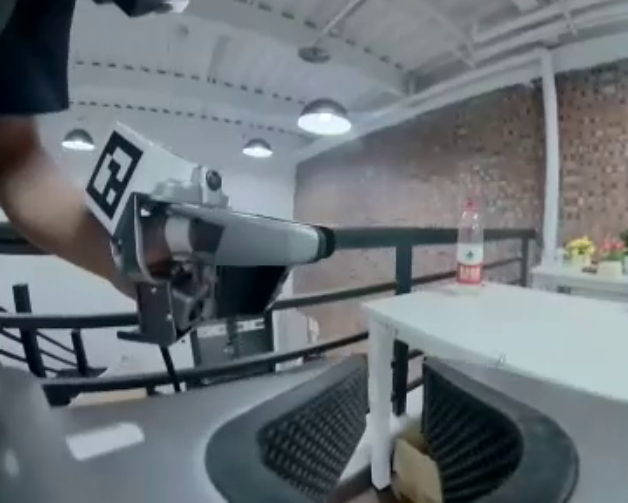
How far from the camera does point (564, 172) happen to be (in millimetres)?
1150

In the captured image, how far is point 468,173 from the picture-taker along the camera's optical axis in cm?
191.2

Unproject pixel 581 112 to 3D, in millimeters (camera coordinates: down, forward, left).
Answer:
(-896, 959, -1633)

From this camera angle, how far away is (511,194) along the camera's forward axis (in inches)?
61.18

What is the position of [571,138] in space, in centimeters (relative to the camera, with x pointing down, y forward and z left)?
(-73.4, 106.5, -160.7)

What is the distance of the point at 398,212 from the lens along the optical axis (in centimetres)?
283.7

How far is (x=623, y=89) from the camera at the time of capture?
67.0 centimetres

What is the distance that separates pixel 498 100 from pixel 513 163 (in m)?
0.562

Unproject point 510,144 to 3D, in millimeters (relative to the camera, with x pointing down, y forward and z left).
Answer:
(-821, 1505, -1435)

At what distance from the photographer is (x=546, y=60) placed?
102.2cm

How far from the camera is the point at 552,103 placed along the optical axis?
41.66 inches

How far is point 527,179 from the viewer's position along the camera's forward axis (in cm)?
141.7

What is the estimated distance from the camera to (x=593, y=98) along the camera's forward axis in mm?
861
